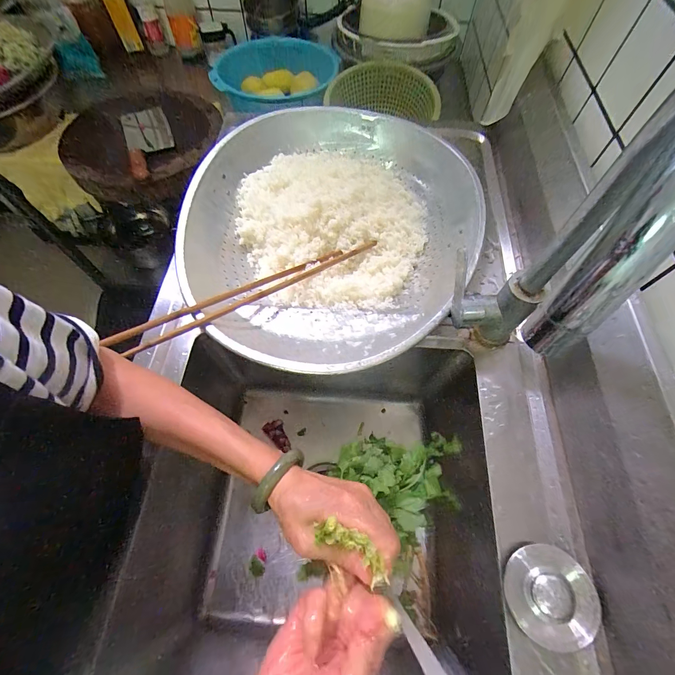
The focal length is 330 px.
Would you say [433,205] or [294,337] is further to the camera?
[433,205]

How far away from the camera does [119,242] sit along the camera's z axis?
1.465 metres

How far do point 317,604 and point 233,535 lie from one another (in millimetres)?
407

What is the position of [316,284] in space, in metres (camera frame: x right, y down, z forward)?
(-0.032, -0.082, 0.501)

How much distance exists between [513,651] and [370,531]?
220 mm

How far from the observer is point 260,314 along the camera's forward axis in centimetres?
48.2

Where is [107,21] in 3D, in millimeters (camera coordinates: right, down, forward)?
(-699, -959, 994)

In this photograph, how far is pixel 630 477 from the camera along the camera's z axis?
29.8 cm

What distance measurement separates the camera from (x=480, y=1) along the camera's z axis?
1008 millimetres

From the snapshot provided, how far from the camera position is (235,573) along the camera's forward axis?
55.8 cm

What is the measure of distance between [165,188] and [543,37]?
0.783m

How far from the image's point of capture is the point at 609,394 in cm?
33.0

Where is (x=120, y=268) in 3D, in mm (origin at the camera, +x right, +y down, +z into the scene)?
(-1000, -320, 1512)

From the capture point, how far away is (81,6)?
992 millimetres

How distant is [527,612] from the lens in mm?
328

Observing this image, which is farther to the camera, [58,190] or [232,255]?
[58,190]

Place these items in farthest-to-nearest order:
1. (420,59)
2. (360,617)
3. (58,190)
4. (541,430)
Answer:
(58,190) > (420,59) > (541,430) > (360,617)

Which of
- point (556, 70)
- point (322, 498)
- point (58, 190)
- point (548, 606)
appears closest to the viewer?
point (322, 498)

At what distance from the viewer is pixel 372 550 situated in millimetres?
238

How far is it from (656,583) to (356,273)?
1.552 feet

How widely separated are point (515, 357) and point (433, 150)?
423 mm

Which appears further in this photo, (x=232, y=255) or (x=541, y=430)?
(x=232, y=255)

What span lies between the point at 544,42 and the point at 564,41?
0.108 ft
